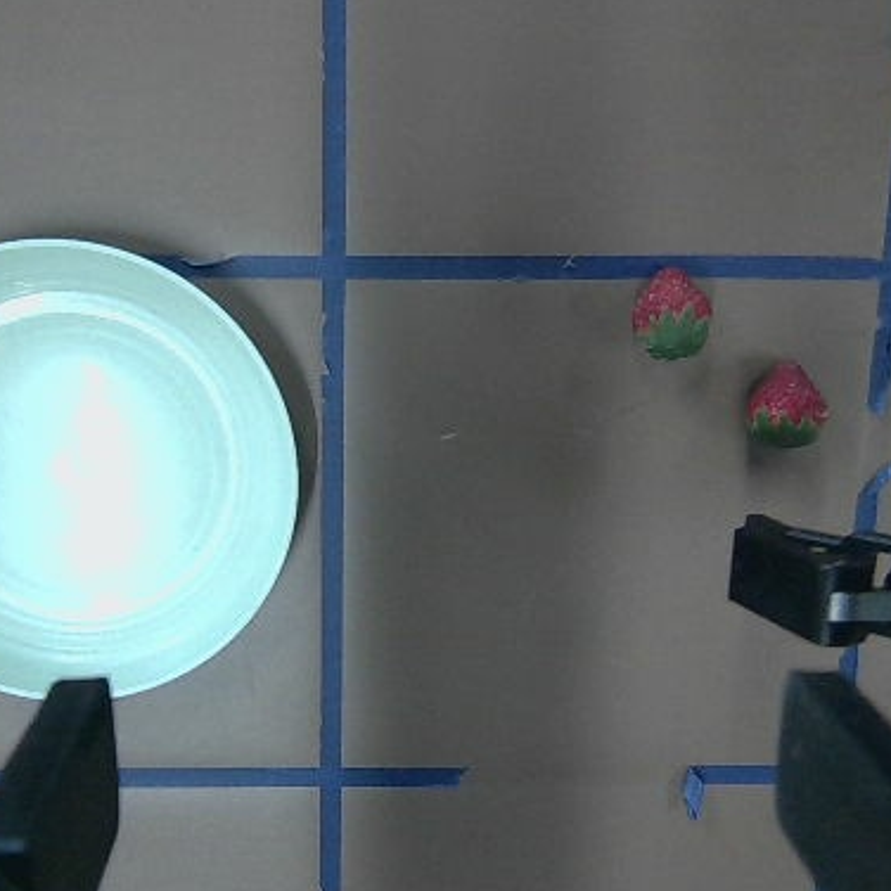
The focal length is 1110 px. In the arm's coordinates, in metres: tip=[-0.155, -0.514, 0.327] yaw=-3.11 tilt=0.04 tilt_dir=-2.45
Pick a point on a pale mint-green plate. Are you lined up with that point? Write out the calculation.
Pale mint-green plate: pixel (65, 458)
Going straight down, the gripper lands at: (384, 392)
Offset right in the picture: about -0.137 m
Offset up in the picture: about -0.026 m
Picture right, in the arm's axes = (cos(yaw), sin(yaw)) = (cos(-3.11), sin(-3.11)) = (-1.000, -0.032)
Picture up, in the arm's axes = (-sin(yaw), cos(yaw)) = (0.032, -1.000)
Move = offset right * picture right + offset up * picture up = -0.137 * (-1.000, -0.032) + (-0.026) * (0.032, -1.000) = (0.136, 0.030) m
Goal = tip + move = (-0.155, -0.514) + (0.136, 0.030) = (-0.019, -0.484) m
Length of the move = sqrt(0.136^2 + 0.030^2) = 0.139 m
Lined up (within 0.02 m)? 0.139 >= 0.02, so no
